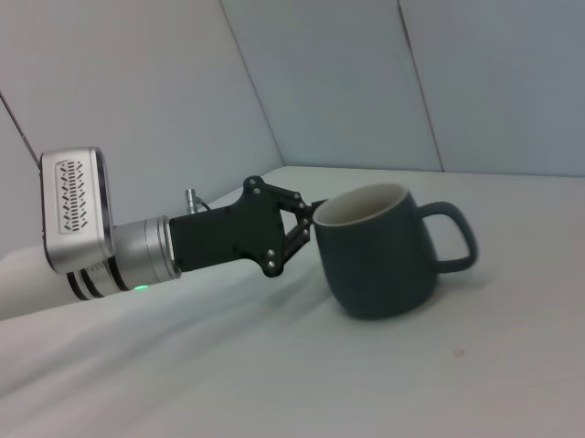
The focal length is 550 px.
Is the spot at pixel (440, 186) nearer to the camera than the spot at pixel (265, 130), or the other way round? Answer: The spot at pixel (440, 186).
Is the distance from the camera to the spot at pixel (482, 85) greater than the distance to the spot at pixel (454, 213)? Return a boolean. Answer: True
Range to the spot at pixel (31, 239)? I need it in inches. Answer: Roughly 32.2 inches.
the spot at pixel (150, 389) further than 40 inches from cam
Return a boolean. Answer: False
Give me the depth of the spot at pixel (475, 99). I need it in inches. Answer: Roughly 24.4 inches.
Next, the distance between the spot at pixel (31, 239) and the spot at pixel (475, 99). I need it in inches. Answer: Roughly 25.3 inches.
